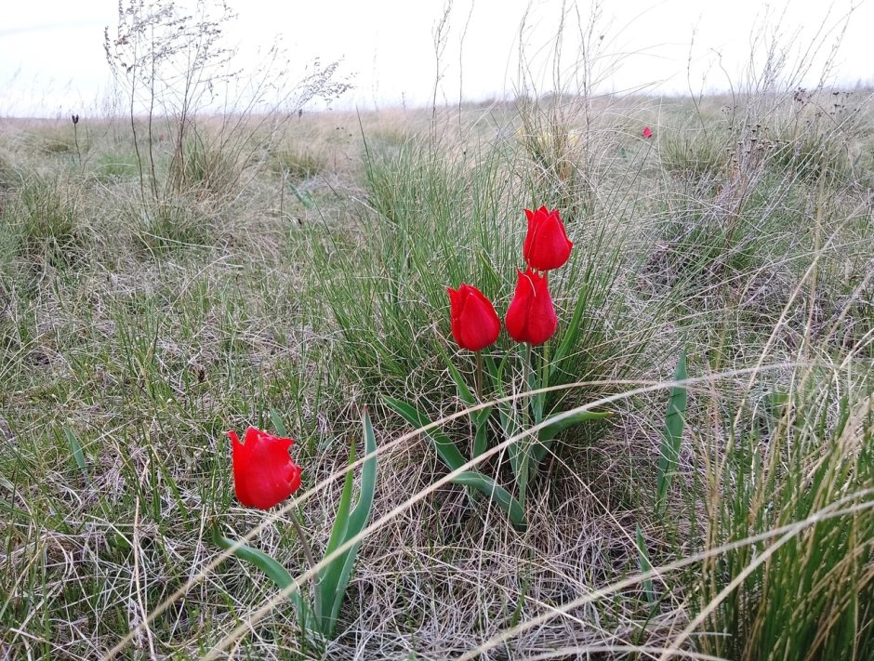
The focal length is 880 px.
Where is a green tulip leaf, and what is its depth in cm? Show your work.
Pixel: (355, 522)
Edge pixels: (331, 636), (366, 411)
Size in the image = √((366 − 331)² + (636 − 411)²) = 228 px
Actual size ≈ 16.9 cm
Distance from the camera = focal length × actual size / size in the image = 880 × 16.9 / 228 = 65.2 cm
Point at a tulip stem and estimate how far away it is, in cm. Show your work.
Pixel: (309, 561)
Edge pixels: (294, 511), (321, 615)
Size in the image = √((321 − 294)² + (615 − 511)²) = 107 px
Actual size ≈ 7.5 cm
Distance from the camera = focal length × actual size / size in the image = 880 × 7.5 / 107 = 61.7 cm
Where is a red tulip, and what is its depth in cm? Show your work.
Pixel: (263, 469)
Edge pixels: (248, 428), (275, 504)
Size in the image = √((275 − 248)² + (504 − 428)²) = 81 px
Actual size ≈ 5.2 cm
Distance from the camera = focal length × actual size / size in the image = 880 × 5.2 / 81 = 56.5 cm
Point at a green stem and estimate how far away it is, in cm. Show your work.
Pixel: (527, 425)
Edge pixels: (523, 508), (527, 345)
Size in the image = √((527 − 523)² + (508 − 345)²) = 163 px
Actual size ≈ 13.3 cm
Distance from the camera = focal length × actual size / size in the image = 880 × 13.3 / 163 = 71.8 cm
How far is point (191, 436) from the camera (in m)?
0.89
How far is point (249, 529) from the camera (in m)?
0.79
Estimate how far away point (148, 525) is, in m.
0.76
